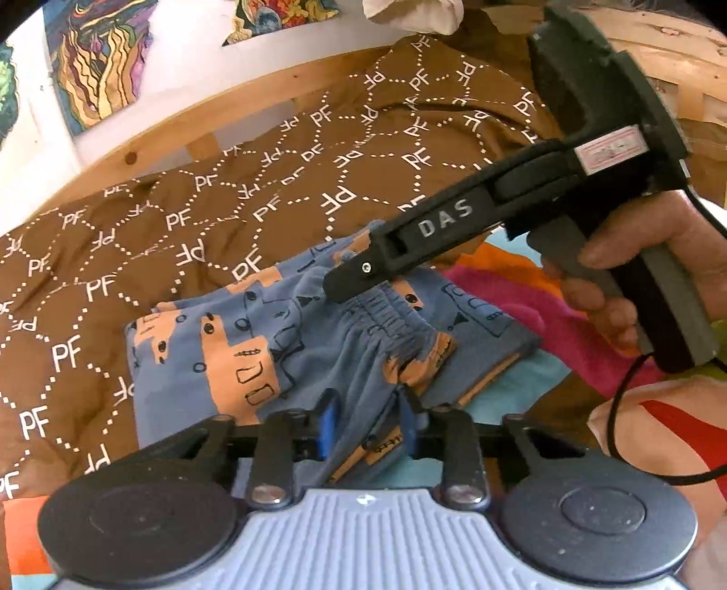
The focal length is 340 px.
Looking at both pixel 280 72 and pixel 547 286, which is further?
pixel 280 72

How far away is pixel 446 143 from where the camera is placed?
330 millimetres

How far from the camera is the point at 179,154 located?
1.335ft

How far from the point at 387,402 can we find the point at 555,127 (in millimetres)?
333

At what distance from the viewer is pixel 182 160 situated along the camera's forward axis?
41.6 centimetres

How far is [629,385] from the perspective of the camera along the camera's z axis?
0.482 feet

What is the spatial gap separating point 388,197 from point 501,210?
0.680ft

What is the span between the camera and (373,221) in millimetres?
265

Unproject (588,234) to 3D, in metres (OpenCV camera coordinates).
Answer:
(0.097, -0.035, 0.122)

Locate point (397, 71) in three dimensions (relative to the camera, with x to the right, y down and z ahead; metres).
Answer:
(0.044, -0.355, 0.397)

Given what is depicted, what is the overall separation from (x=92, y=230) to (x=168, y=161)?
17.5 cm

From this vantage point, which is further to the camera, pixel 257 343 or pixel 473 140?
pixel 473 140

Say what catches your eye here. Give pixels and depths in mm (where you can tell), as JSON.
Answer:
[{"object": "pale garment", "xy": [409, 14]}, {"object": "brown blanket", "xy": [181, 226], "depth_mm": 351}, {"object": "wooden bed rail", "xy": [204, 118], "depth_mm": 403}, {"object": "black cable", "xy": [612, 424]}, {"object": "blue pants", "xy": [236, 358], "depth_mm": 179}]

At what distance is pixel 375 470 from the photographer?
0.489ft

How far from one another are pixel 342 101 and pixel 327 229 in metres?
0.280

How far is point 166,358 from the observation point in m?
0.176

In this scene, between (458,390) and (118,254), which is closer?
(458,390)

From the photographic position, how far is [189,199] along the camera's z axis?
0.371 meters
